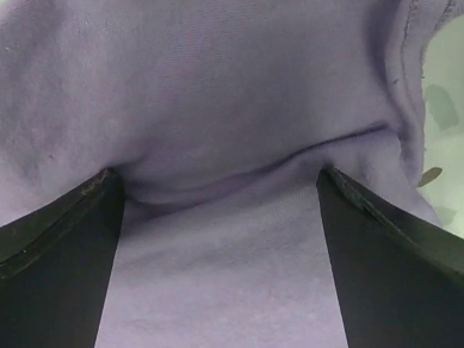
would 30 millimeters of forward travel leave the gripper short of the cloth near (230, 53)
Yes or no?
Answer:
No.
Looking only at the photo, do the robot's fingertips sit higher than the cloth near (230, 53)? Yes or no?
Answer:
No.
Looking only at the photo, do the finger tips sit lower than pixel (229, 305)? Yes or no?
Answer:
No.
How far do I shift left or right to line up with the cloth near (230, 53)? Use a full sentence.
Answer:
The horizontal offset in the image from the tool tip to the cloth near (230, 53) is 3 millimeters right.
